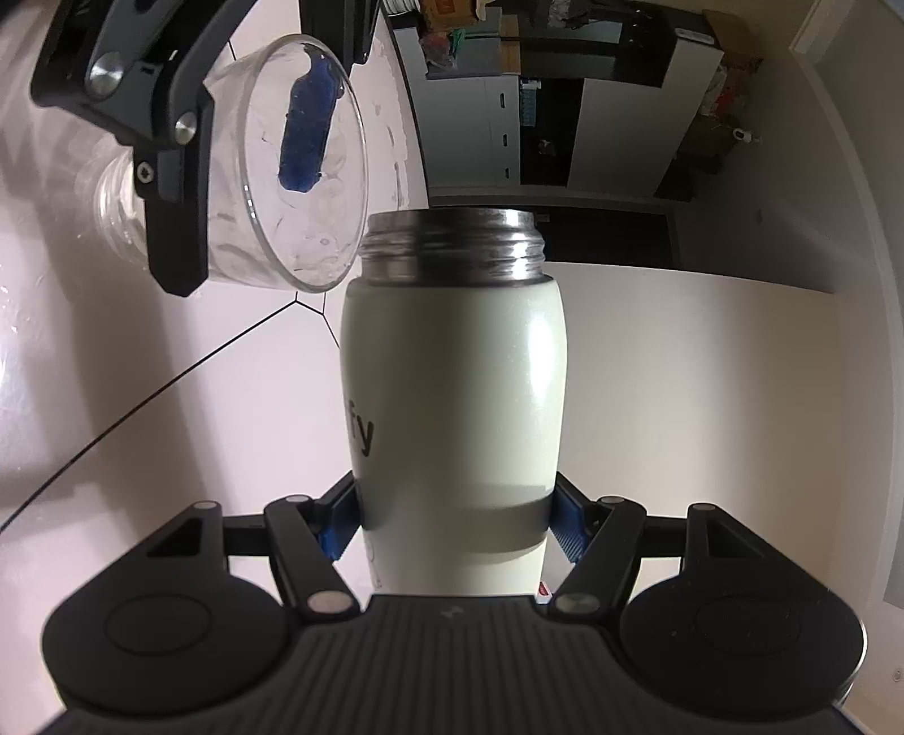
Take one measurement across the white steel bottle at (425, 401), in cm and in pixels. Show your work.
True size ≈ 5.3 cm
Opposite edges: (346, 401), (563, 401)
Apparent size = 563 - 346 = 217 px
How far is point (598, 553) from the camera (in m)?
0.07
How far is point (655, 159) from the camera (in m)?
2.36
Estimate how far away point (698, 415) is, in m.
1.32
